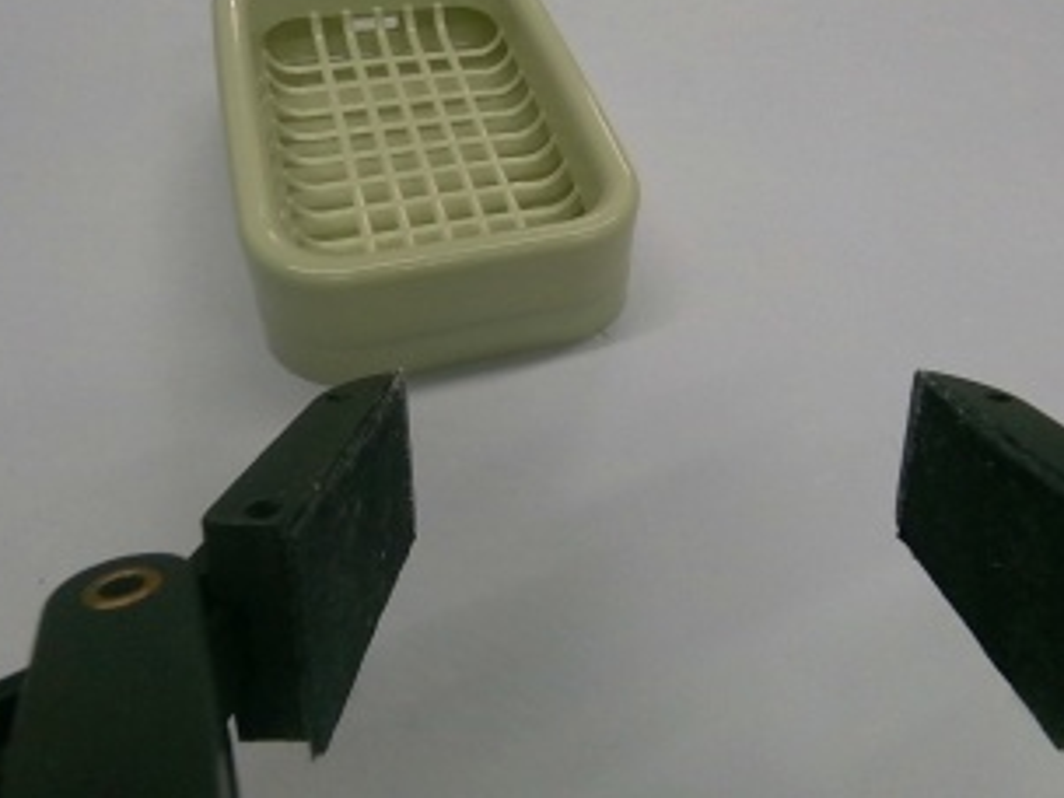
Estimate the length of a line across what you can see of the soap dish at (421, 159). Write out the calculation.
Physical span ≈ 8.3 cm
Edges: (232, 183), (606, 126)
Span in the image = √((606 - 232)² + (183 - 126)²) = 378 px
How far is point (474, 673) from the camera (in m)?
0.134
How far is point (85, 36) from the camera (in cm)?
23.1
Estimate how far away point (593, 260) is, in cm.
16.2
